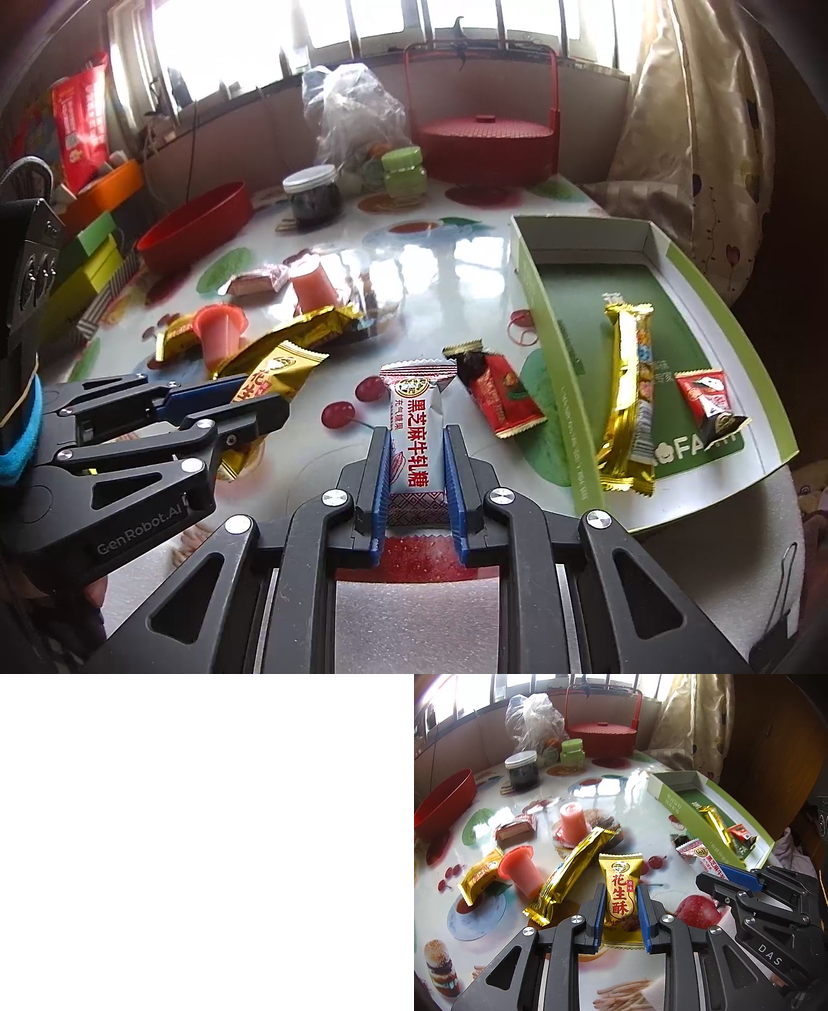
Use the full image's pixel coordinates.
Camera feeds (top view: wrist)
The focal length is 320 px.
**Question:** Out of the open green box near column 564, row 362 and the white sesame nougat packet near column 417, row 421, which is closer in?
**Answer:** The white sesame nougat packet.

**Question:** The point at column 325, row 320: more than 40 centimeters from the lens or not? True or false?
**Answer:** False.

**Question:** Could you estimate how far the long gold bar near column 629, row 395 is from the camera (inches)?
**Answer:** About 5.2 inches.

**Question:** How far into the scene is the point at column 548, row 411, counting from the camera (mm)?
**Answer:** About 163 millimeters.

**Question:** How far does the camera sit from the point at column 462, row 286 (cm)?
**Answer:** About 24.0 centimeters.

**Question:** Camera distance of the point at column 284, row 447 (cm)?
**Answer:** About 16.9 centimeters.

